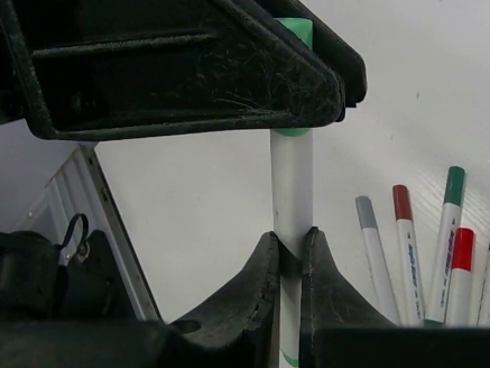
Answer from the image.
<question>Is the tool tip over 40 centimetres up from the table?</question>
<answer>No.</answer>
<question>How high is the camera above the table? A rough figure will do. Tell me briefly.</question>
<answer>It's 32 centimetres up.</answer>
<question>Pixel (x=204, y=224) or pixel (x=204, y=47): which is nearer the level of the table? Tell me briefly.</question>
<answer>It's pixel (x=204, y=224).</answer>
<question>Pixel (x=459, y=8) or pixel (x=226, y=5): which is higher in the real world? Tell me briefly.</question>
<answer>Pixel (x=226, y=5) is higher.</answer>
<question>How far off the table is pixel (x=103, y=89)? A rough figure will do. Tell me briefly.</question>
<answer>Its height is 27 centimetres.</answer>
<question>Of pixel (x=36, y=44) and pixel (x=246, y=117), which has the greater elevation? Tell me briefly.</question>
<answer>It's pixel (x=36, y=44).</answer>
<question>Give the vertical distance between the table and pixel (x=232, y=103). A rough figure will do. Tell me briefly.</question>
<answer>It's 25 centimetres up.</answer>
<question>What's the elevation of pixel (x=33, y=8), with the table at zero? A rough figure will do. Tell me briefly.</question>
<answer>Its height is 29 centimetres.</answer>
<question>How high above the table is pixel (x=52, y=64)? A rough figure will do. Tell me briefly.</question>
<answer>Its height is 28 centimetres.</answer>
